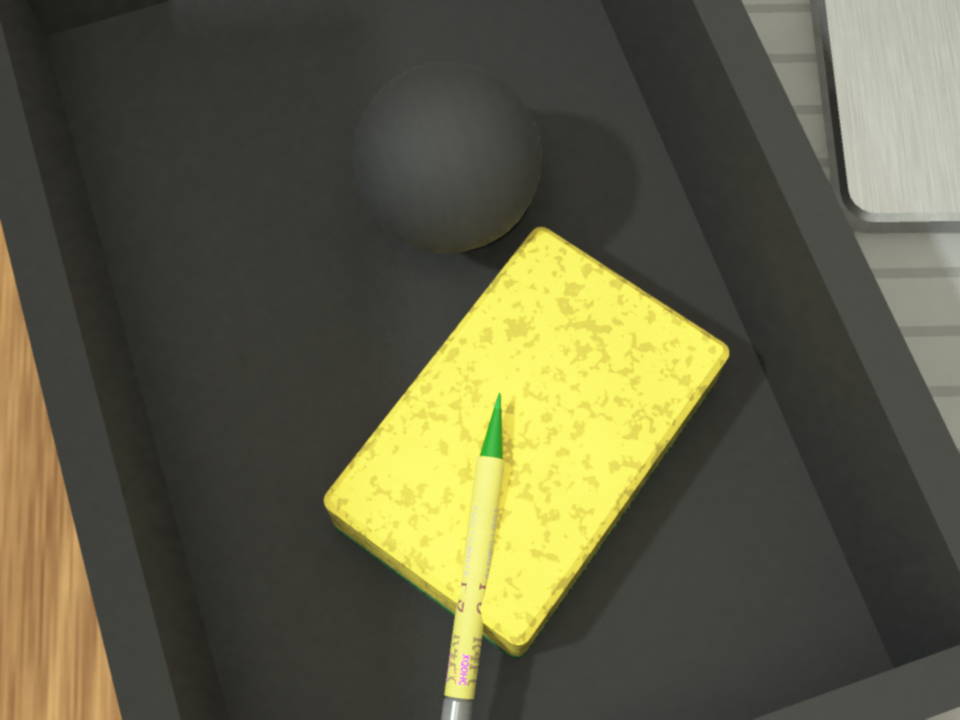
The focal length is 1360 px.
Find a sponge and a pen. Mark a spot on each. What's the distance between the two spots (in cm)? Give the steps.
Sponge: pixel (563, 434), depth: about 36.4 cm
Pen: pixel (475, 572), depth: about 34.9 cm
Offset in the image plane: about 4.2 cm
Depth offset = 36.4 - 34.9 = 1.5 cm
Distance = sqrt(offset in the image plane^2 + depth offset^2) = sqrt(4.2^2 + 1.5^2) = 4.5 cm
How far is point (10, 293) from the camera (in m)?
0.41
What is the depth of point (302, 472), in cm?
39.1
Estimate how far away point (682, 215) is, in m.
0.42
